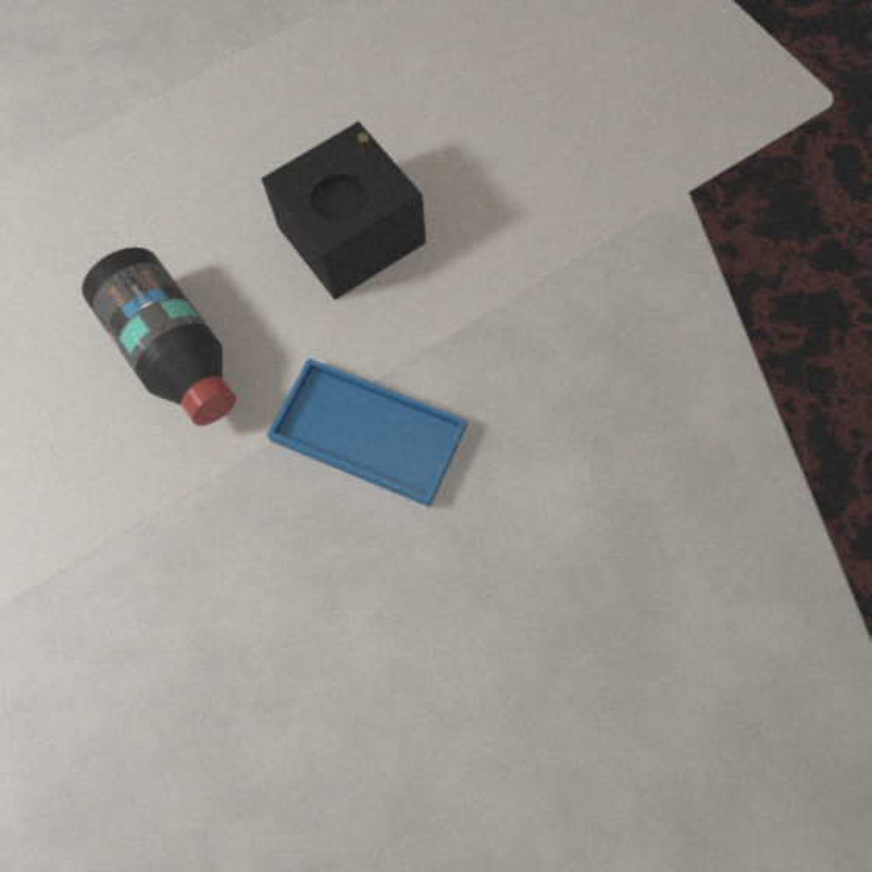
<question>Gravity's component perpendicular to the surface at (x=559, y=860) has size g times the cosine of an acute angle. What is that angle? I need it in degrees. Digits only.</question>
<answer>0</answer>
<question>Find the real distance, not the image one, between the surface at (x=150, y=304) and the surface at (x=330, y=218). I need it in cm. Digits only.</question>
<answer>12</answer>
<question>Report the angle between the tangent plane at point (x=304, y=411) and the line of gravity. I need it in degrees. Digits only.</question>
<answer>90</answer>
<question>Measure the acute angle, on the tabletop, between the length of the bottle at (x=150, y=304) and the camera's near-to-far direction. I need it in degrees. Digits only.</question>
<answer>32</answer>
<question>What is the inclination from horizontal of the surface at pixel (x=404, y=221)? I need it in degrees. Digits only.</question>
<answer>90</answer>
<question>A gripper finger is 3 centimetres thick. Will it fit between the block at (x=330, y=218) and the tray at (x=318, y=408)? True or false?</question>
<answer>true</answer>
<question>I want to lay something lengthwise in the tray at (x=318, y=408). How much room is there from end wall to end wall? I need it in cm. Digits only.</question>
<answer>10</answer>
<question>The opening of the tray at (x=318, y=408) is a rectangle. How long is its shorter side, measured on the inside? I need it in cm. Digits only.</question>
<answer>5</answer>
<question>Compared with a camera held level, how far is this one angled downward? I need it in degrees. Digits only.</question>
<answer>69</answer>
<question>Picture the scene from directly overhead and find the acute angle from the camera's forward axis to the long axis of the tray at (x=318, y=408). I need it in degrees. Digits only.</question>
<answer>62</answer>
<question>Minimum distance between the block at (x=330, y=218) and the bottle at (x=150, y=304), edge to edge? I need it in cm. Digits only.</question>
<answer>8</answer>
